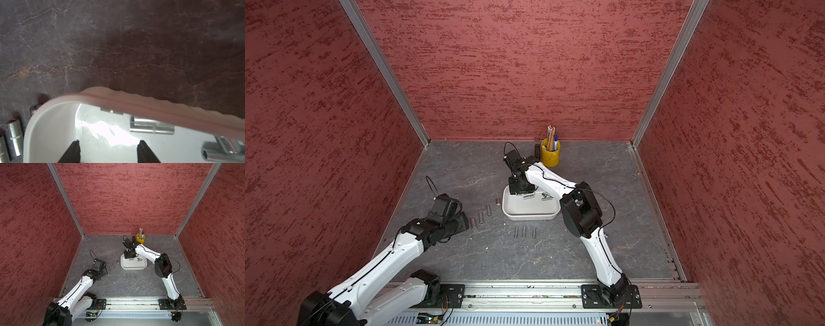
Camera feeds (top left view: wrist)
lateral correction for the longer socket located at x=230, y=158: right
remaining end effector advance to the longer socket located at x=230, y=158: 1.3 cm
